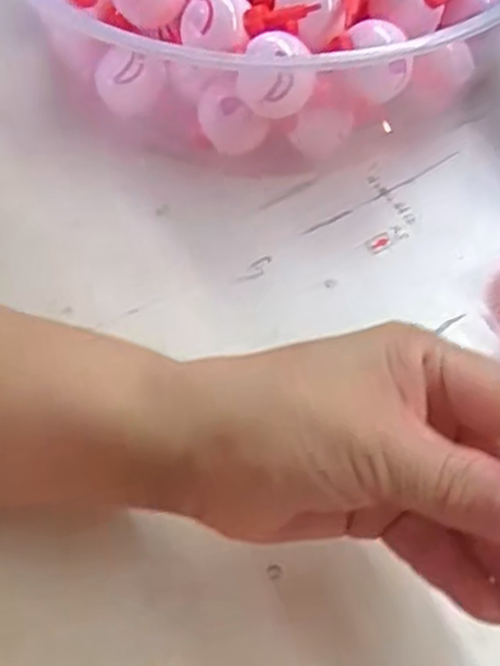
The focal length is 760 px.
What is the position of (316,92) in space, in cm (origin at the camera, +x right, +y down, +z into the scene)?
(3.0, -10.5, 33.3)

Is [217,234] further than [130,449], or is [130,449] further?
[217,234]

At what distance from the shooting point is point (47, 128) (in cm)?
39.5

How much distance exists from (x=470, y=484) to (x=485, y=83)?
0.264m

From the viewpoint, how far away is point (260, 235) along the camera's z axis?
0.355 metres

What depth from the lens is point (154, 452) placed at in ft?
0.714

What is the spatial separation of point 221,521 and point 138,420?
40mm

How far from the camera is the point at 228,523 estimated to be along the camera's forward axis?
227 mm

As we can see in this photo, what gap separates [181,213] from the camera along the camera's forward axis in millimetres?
364

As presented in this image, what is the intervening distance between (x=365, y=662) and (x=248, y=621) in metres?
0.043

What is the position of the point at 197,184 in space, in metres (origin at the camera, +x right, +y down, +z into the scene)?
(-0.025, -0.071, 0.367)

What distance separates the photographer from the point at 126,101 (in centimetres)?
37.5

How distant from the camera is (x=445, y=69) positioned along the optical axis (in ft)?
1.159

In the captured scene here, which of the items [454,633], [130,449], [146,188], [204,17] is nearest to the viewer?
[130,449]

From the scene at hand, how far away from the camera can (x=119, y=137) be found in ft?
1.265

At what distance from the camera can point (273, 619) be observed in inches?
10.48

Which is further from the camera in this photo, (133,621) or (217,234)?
(217,234)

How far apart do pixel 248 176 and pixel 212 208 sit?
0.024 metres

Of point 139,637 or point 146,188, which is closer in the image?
point 139,637

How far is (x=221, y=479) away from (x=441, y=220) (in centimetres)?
19.8

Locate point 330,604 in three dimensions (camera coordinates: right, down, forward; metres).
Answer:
(0.029, 0.096, 0.267)

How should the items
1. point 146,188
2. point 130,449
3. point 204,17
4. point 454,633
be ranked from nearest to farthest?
point 130,449
point 454,633
point 204,17
point 146,188

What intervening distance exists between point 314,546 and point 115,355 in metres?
0.104
